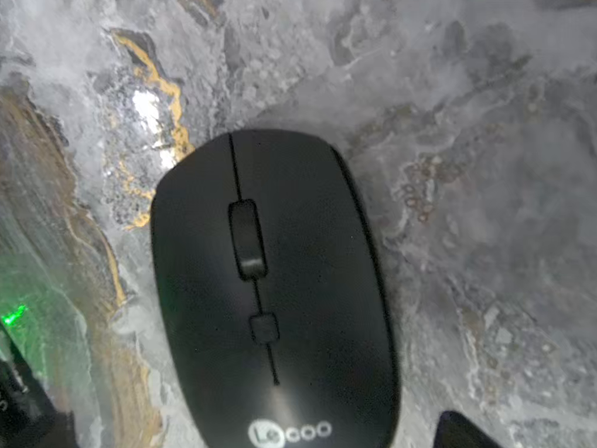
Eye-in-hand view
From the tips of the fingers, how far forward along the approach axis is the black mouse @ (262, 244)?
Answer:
Around 0.016 m
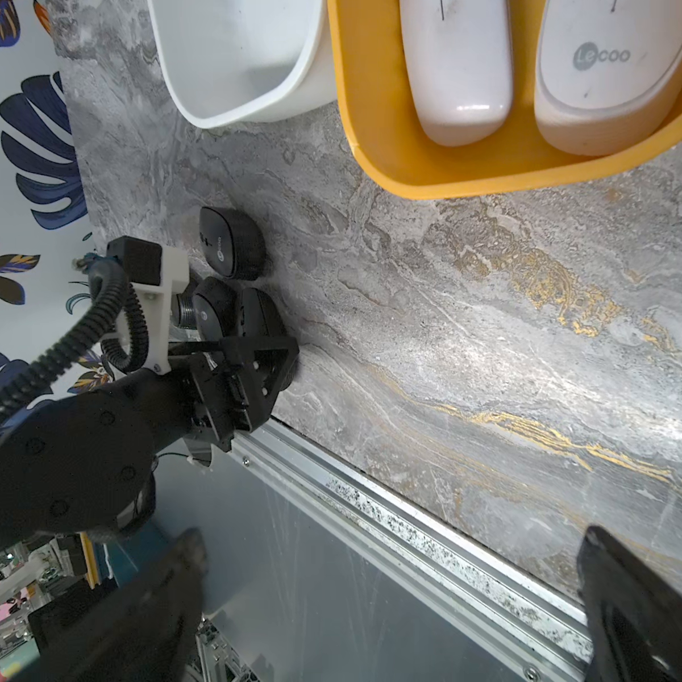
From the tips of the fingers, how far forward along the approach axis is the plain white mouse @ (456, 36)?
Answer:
Around 0.156 m
